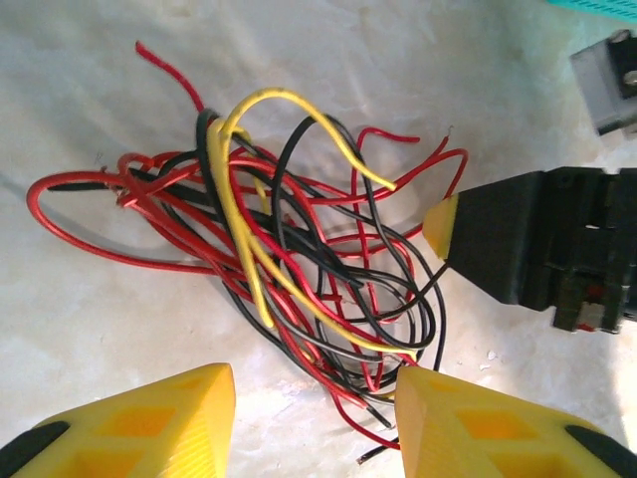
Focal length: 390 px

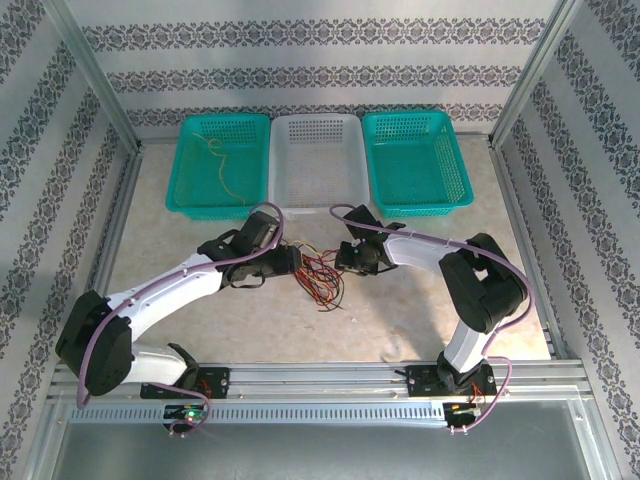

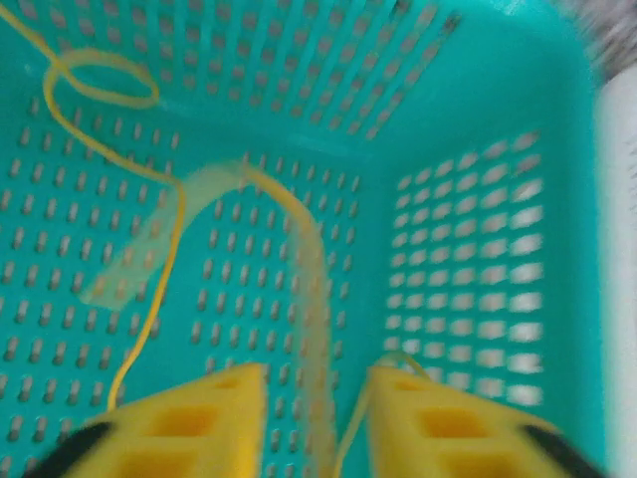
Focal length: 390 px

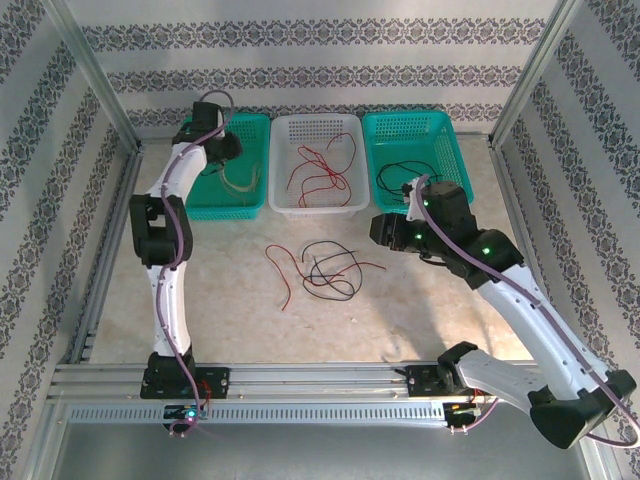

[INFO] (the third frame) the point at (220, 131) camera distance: 19.8 cm
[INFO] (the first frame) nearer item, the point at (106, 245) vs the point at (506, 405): the point at (506, 405)
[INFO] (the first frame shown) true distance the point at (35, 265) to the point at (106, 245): 2.7 cm
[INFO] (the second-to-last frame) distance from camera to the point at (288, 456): 18.5 cm
